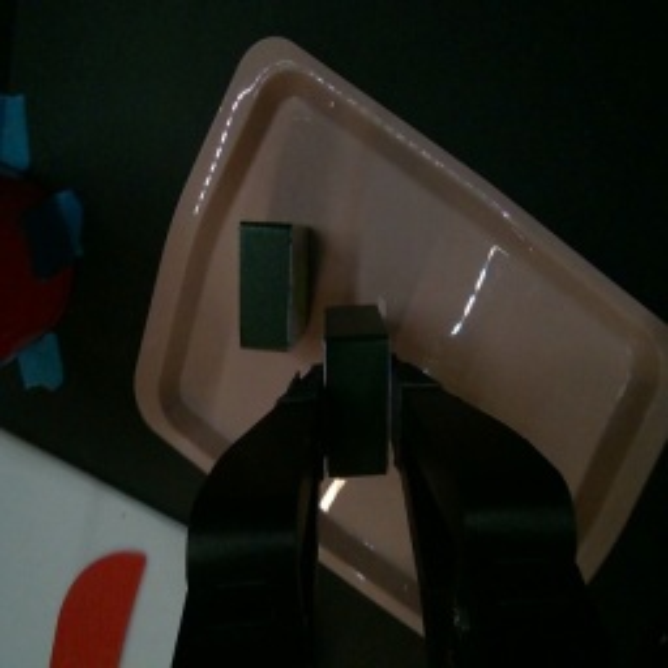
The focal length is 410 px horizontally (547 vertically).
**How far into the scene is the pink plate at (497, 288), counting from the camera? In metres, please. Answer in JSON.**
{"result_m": 0.177}

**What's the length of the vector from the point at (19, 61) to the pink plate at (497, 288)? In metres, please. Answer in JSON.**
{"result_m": 0.229}

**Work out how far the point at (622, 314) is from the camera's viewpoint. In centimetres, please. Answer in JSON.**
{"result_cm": 16.6}

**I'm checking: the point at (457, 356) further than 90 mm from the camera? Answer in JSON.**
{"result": true}

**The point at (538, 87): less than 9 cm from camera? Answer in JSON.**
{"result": false}

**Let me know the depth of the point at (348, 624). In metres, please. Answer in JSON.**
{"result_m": 0.210}

